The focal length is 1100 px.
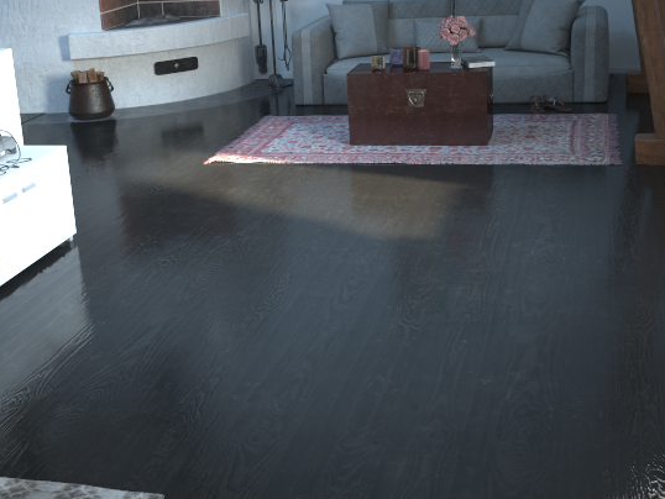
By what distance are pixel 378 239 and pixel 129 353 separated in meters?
1.65

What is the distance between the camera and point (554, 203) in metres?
5.90

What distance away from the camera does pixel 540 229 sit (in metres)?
5.49

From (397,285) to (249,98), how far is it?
4.81 m

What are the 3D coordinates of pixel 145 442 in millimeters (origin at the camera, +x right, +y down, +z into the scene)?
(-609, 627, 3564)

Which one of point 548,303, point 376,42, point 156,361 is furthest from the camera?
point 376,42

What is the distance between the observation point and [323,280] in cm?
493

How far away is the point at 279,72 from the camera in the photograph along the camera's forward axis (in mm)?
10113

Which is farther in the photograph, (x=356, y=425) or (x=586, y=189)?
(x=586, y=189)

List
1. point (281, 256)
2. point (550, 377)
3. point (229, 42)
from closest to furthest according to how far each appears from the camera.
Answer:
point (550, 377), point (281, 256), point (229, 42)

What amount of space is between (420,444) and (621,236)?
7.35 feet

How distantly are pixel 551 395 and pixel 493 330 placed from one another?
59 centimetres

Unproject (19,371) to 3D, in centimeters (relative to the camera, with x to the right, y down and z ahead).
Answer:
(-119, 46, 414)

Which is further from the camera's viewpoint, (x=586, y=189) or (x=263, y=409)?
(x=586, y=189)

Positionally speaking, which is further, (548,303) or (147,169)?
(147,169)

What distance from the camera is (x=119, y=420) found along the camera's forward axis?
3.72 metres

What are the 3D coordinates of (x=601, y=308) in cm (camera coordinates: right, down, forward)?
(107, 23, 448)

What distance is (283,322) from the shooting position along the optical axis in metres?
4.48

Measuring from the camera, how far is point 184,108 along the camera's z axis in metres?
9.04

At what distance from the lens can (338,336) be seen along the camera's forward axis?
4.32m

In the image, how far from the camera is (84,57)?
350 inches

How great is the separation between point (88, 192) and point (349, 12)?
322 cm

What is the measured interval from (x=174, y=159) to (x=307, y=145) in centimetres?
91
